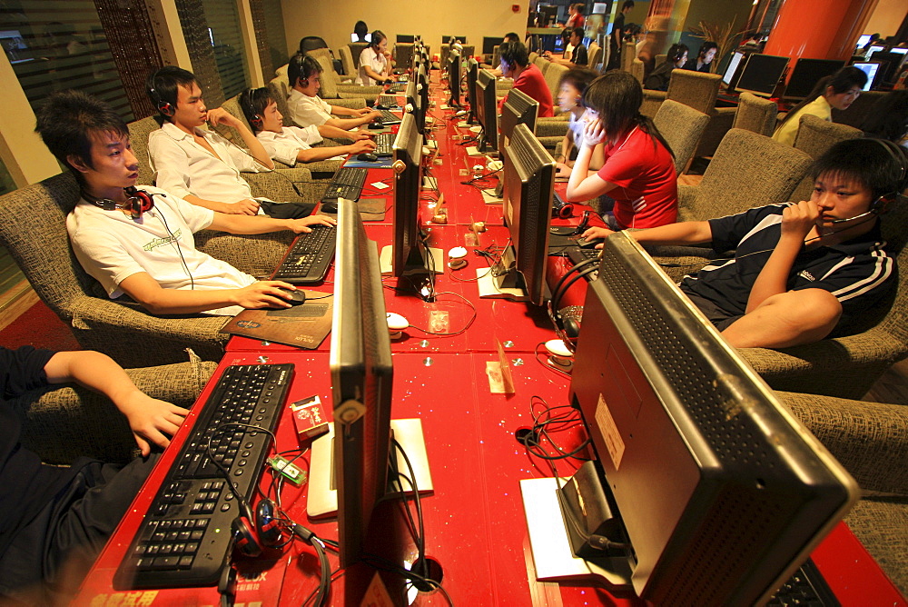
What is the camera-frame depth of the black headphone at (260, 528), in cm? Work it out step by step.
Opposite edges: (234, 545), (278, 514)
True size across the line of sight: about 8.8 cm
Size in pixels = sqrt((278 - 234)^2 + (545 - 514)^2) = 54 px
Focal length: about 420 px
Depth = focal length * true size / size in pixels = 420 * 8.8 / 54 = 68.4 cm
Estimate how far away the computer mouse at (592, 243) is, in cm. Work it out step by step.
Opposite edges: (576, 240), (604, 240)
True size across the line of sight: about 11.5 cm
Size in pixels = 604 - 576 = 28 px
Depth = focal length * true size / size in pixels = 420 * 11.5 / 28 = 172.5 cm
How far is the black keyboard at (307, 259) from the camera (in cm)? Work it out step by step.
Opposite edges: (333, 226), (296, 285)
True size across the line of sight: about 26.6 cm
Size in pixels = sqrt((333 - 296)^2 + (285 - 226)^2) = 70 px
Depth = focal length * true size / size in pixels = 420 * 26.6 / 70 = 159.6 cm
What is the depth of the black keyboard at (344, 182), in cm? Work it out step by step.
Opposite edges: (322, 200), (367, 169)
True size across the line of sight: about 29.7 cm
Size in pixels = sqrt((367 - 322)^2 + (200 - 169)^2) = 55 px
Depth = focal length * true size / size in pixels = 420 * 29.7 / 55 = 226.8 cm
